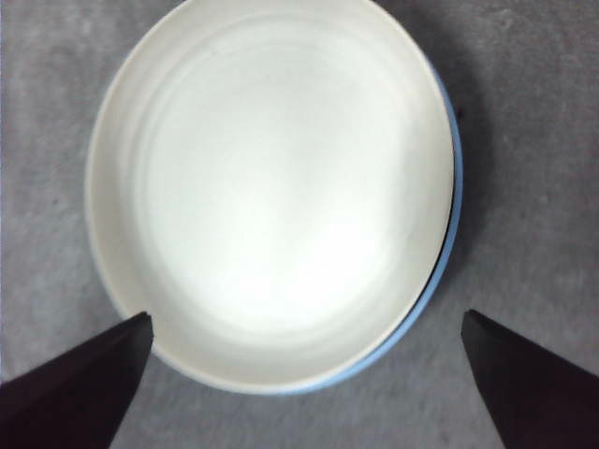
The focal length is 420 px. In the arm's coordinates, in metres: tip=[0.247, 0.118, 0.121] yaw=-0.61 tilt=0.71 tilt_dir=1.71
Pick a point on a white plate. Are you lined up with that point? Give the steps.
White plate: at (269, 187)
Going straight down, the gripper lands at: (393, 308)
Offset right in the image ≈ -0.073 m
Offset up in the image ≈ 0.062 m
Image right, in the arm's axes = (cos(yaw), sin(yaw)) = (cos(-0.61), sin(-0.61)) = (0.820, -0.573)
Image up, in the arm's axes = (-sin(yaw), cos(yaw)) = (0.573, 0.820)
Move = offset right · image right + offset up · image up = -0.073 · (0.820, -0.573) + 0.062 · (0.573, 0.820) = (-0.024, 0.093) m
Target = tip + move = (0.247, 0.118) + (-0.024, 0.093) = (0.223, 0.211) m
Length of the move = √((-0.024)² + 0.093²) = 0.096 m
Lined up (within 0.02 m)? 0.096 ≥ 0.02, so no
